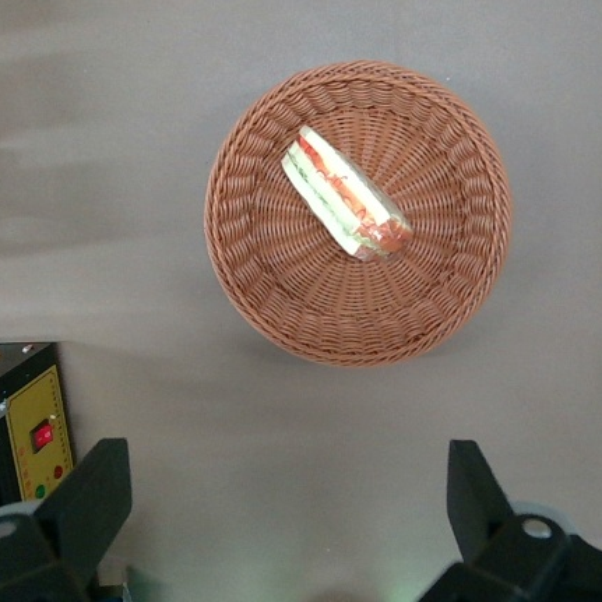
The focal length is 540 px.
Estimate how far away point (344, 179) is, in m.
0.469
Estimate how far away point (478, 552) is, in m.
0.106
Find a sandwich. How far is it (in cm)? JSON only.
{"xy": [345, 194], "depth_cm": 46.2}
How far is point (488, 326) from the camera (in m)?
0.593
